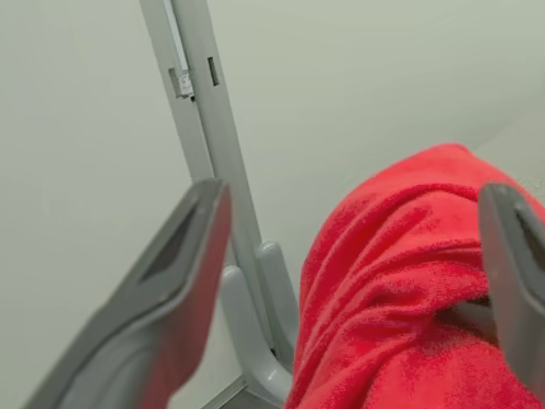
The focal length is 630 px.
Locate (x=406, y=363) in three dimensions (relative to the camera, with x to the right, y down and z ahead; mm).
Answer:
(27, 31, 123)

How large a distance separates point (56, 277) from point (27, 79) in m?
0.195

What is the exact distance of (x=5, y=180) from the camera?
0.597 meters

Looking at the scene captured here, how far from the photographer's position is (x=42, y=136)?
2.008ft

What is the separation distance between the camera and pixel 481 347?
0.121 meters

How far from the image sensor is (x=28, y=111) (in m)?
0.600

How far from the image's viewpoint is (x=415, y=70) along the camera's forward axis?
38.37 inches

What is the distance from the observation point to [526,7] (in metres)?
1.178

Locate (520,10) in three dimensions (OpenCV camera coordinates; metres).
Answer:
(0.483, -0.377, 1.158)

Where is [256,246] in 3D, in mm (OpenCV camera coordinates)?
(-18, 54, 815)

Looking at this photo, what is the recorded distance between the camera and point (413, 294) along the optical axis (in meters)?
0.127

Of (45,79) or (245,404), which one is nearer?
(45,79)

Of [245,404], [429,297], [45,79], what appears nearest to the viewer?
[429,297]

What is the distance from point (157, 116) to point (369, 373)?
0.600 meters

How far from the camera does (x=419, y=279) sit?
0.416 feet

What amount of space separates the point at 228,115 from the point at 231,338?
0.283 m

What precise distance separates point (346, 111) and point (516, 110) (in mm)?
509

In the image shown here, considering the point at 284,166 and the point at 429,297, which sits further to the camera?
the point at 284,166

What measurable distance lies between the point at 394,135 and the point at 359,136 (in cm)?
8.3

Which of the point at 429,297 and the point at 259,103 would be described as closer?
the point at 429,297

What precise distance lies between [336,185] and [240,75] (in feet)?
0.760

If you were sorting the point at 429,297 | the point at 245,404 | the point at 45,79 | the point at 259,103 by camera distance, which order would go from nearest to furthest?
the point at 429,297 < the point at 45,79 < the point at 259,103 < the point at 245,404

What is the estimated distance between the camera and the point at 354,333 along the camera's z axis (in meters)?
0.130
